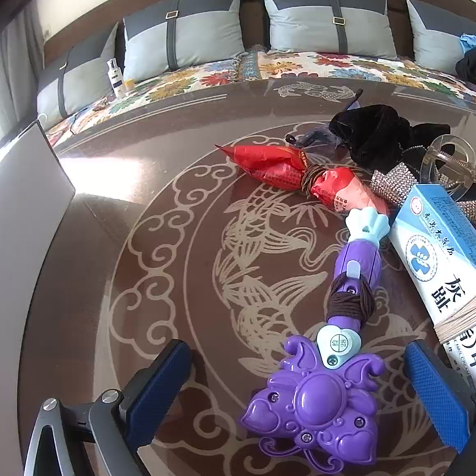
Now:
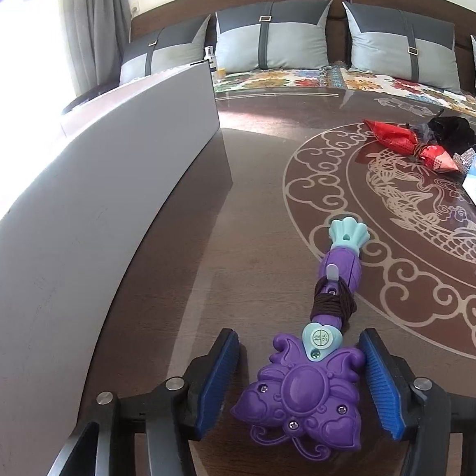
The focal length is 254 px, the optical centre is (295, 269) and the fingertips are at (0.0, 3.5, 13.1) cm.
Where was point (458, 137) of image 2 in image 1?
[381, 141]
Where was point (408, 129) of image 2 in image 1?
[291, 147]
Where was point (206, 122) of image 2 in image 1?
[56, 191]
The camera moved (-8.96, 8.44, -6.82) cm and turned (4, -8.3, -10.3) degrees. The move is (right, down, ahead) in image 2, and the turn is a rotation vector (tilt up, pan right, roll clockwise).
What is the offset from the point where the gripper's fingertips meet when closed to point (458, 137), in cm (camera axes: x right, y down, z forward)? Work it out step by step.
Match in image 1: (381, 141)
Lens distortion: too large to triangulate
Depth by eye ≈ 21.0 cm
Right of the camera ≈ 18.1 cm
Down from the camera ≈ -14.6 cm
Offset = (right, down, depth) − fingertips = (18.1, -14.6, 21.0) − (0.0, 3.5, 13.1) = (18.1, -18.1, 7.9) cm
Between the fingers? no
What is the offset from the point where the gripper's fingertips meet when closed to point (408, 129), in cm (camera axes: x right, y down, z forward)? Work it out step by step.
Match in image 1: (291, 147)
Lens distortion: too large to triangulate
Depth by eye ≈ 22.3 cm
Right of the camera ≈ 12.1 cm
Down from the camera ≈ -15.0 cm
Offset = (right, down, depth) − fingertips = (12.1, -15.0, 22.3) − (0.0, 3.5, 13.1) = (12.1, -18.5, 9.2) cm
Between the fingers? no
